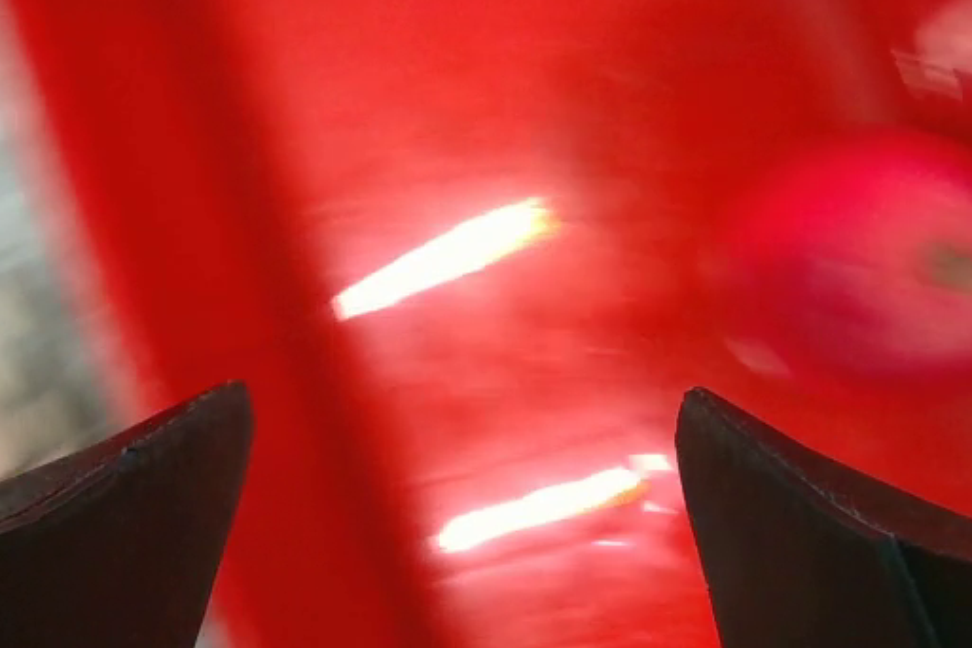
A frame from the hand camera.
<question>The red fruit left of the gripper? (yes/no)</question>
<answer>no</answer>
